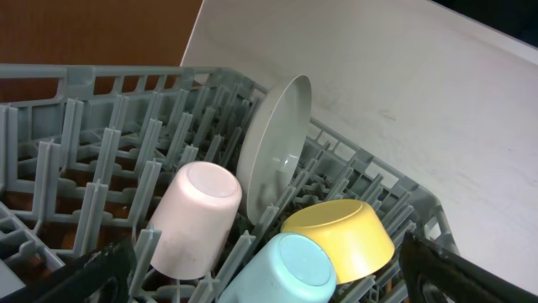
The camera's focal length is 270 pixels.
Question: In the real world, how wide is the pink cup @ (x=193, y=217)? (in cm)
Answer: 6.3 centimetres

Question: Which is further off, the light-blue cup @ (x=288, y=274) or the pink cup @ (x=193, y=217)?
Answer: the pink cup

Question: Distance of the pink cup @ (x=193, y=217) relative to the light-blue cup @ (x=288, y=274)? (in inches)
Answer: 3.3 inches

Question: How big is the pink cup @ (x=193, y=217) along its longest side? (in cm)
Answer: 10.3 centimetres

